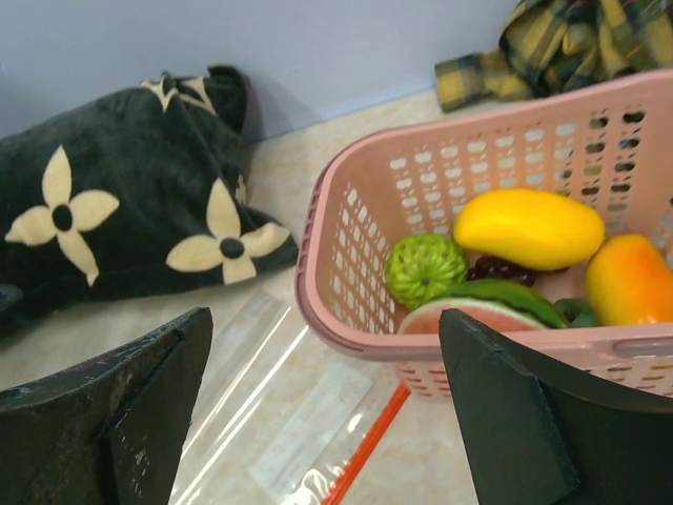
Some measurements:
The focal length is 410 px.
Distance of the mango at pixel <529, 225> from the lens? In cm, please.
It's 33.7 cm away.

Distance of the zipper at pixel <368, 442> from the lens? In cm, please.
Approximately 37.2 cm.

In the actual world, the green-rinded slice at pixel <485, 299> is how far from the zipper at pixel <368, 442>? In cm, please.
The distance is about 18.0 cm.

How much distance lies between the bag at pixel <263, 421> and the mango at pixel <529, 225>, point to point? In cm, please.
About 31.5 cm, straight-line.

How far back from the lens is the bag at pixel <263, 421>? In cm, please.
Roughly 42.0 cm.

